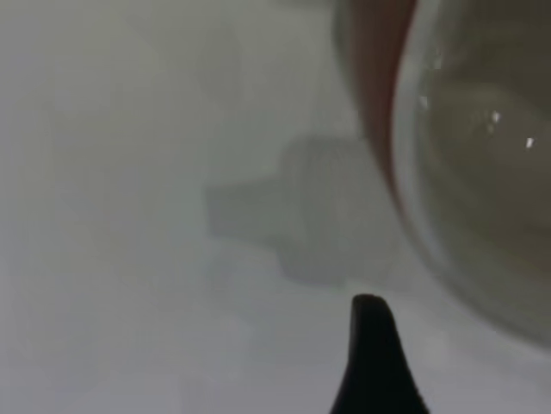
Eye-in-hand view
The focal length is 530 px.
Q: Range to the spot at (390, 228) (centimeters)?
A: It's 19.0 centimeters away.
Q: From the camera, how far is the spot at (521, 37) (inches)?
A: 6.1 inches.
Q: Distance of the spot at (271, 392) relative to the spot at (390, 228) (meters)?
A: The distance is about 0.099 meters.
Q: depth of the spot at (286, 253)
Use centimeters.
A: 20.2 centimeters or so.
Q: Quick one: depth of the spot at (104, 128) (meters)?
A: Around 0.190 meters.
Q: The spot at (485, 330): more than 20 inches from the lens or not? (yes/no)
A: no
